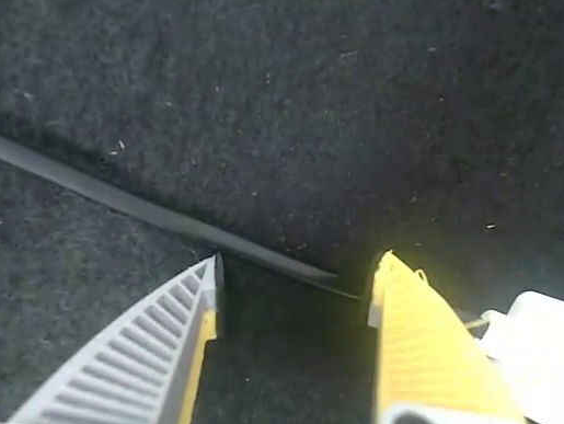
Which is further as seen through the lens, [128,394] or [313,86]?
[313,86]

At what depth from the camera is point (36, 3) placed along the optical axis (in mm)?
98

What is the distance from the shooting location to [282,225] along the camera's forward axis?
0.389ft

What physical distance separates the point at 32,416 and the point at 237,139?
6.5cm

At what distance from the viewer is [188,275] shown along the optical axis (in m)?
0.111

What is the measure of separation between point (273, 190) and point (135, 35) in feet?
0.146

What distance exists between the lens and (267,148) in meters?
0.113

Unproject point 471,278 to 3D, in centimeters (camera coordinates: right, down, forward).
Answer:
(4.8, 1.7, 12.8)

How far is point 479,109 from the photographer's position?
116 millimetres

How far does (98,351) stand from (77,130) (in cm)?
4.7

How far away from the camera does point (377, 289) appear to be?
0.109m

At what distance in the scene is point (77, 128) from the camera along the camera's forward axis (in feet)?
0.348

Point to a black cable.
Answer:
(134,201)

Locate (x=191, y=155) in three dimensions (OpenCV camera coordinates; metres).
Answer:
(-0.020, -0.013, 0.111)

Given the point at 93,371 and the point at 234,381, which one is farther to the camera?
the point at 234,381

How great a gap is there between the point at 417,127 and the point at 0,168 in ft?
0.305

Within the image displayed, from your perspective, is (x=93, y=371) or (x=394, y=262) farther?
(x=394, y=262)

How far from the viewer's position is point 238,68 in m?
0.107
